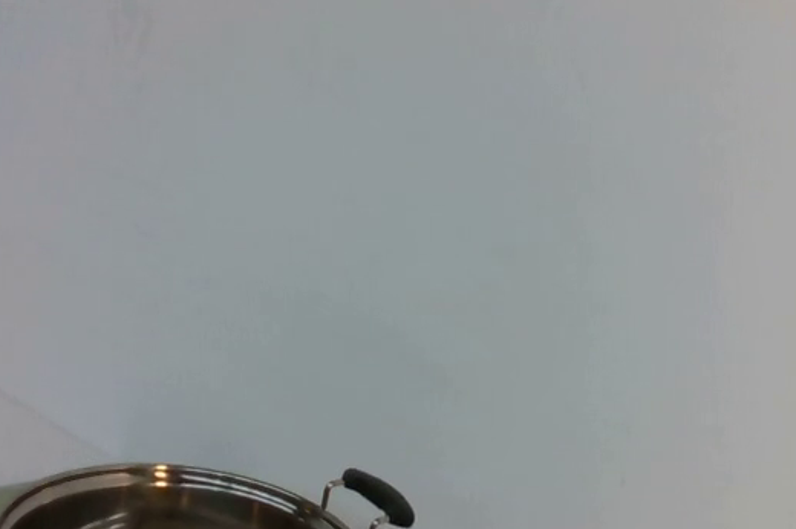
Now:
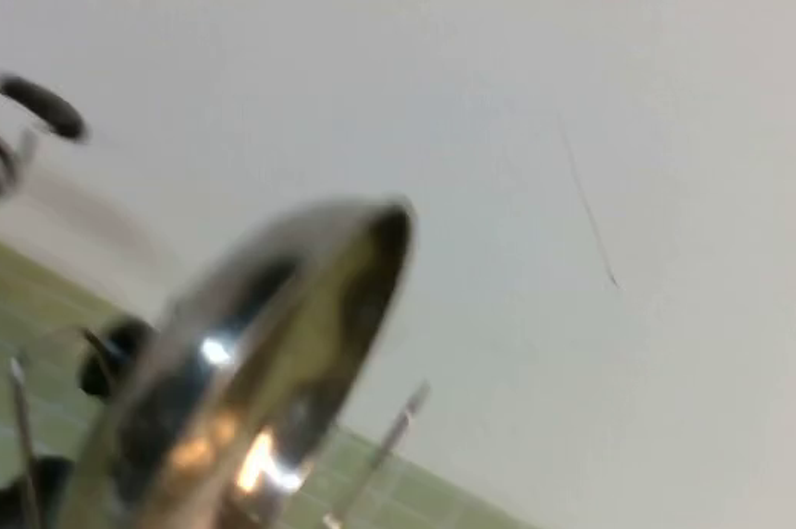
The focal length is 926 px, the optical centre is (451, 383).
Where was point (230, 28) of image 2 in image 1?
[542, 420]
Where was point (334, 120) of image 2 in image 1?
[635, 492]
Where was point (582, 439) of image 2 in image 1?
out of view
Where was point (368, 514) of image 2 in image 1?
out of view
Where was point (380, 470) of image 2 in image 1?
out of view
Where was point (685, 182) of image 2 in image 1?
out of view
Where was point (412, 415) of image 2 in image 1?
out of view
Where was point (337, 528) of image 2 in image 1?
out of view
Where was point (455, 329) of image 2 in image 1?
out of view
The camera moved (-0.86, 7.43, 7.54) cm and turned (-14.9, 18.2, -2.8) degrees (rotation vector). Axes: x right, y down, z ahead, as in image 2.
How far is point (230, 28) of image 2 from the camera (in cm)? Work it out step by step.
Same point in image 1: (542, 420)
Lens distortion: small
With the camera's turn undone = (542, 420) rotated by (14.9, -18.2, 2.8) degrees = (245, 169)
Disparity in y = 169 - 28 = 141 px
Pixels from centre = 169 - 383 = -214 px
Depth = (focal length × move down - pixels from centre × move ahead) / disparity = (926 × 7.43 - (-214) × 7.54) / 141 = (6880.18 - (-1613.56)) / 141 = 8493.74 / 141 = 60.2 cm
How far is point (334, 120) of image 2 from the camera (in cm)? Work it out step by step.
Same point in image 1: (635, 492)
Lens distortion: small
With the camera's turn undone = (635, 492) rotated by (14.9, -18.2, 2.8) degrees = (337, 250)
Disparity in y = 250 - 120 = 130 px
Pixels from centre = 250 - 383 = -133 px
Depth = (focal length × move down - pixels from centre × move ahead) / disparity = (926 × 7.43 - (-133) × 7.54) / 130 = (6880.18 - (-1002.82)) / 130 = 7883 / 130 = 60.6 cm
